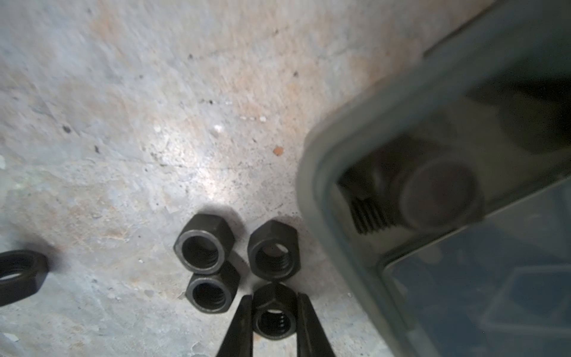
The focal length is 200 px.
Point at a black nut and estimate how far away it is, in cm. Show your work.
Pixel: (217, 241)
Opposite edges: (182, 230), (227, 256)
Apparent size = sqrt((227 - 182)^2 + (256 - 230)^2) = 52 px
True size: about 2.0 cm
Distance from the camera = focal length * true size / apparent size = 200 * 2.0 / 52 = 7.7 cm
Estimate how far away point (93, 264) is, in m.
0.10
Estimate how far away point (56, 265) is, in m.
0.10
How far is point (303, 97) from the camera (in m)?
0.07
